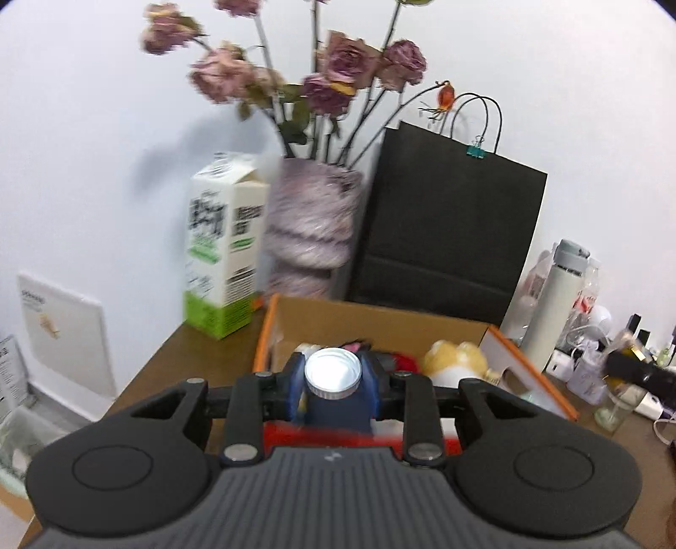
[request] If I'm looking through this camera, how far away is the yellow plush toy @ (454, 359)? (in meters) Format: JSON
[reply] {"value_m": 0.362}
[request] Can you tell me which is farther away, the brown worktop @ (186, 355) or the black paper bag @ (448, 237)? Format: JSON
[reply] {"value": "black paper bag"}
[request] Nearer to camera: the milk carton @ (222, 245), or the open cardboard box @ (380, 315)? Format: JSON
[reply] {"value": "milk carton"}
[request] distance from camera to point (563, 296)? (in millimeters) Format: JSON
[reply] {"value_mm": 421}
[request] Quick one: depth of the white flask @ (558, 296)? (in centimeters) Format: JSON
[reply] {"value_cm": 42.7}
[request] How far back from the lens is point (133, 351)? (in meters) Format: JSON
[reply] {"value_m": 0.679}
